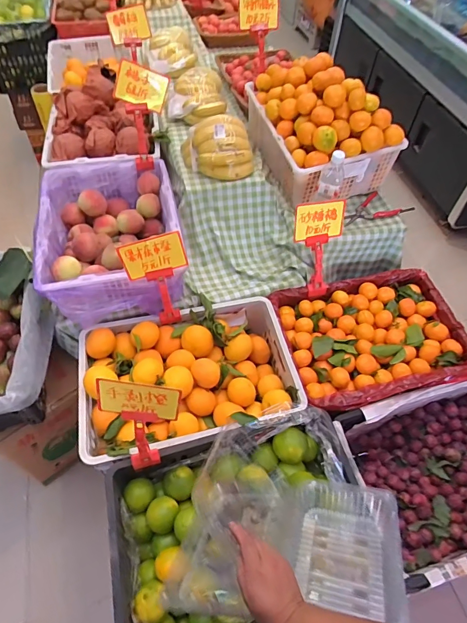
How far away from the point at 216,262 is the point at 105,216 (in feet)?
1.113

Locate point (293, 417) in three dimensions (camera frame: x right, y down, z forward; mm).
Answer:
(125, 221, 835)

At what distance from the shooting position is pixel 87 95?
1.202 meters

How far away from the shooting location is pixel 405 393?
951 millimetres

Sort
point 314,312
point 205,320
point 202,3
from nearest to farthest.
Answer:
point 205,320, point 314,312, point 202,3

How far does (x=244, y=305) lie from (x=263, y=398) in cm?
25.7

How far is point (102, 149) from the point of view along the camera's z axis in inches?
46.50

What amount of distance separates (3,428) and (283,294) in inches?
31.34

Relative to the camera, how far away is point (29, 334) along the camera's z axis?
940mm

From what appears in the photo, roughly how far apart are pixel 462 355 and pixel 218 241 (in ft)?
2.340

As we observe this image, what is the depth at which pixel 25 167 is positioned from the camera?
2.064m

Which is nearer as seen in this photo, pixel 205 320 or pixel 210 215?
pixel 205 320

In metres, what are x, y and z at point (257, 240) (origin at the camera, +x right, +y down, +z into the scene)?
(0.070, -0.211, 1.186)

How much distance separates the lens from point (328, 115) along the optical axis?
1.013 meters

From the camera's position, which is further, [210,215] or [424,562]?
[210,215]

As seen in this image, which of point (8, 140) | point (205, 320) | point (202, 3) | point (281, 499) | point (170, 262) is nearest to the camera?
point (281, 499)

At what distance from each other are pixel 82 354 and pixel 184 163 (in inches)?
23.40

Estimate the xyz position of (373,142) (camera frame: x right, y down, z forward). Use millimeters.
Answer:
(366, -441, 1041)

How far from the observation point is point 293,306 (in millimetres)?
1138

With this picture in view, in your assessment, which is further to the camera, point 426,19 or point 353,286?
point 426,19

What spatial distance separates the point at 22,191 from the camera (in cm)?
191.6

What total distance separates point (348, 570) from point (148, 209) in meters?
0.966

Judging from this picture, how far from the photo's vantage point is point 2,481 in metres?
1.279
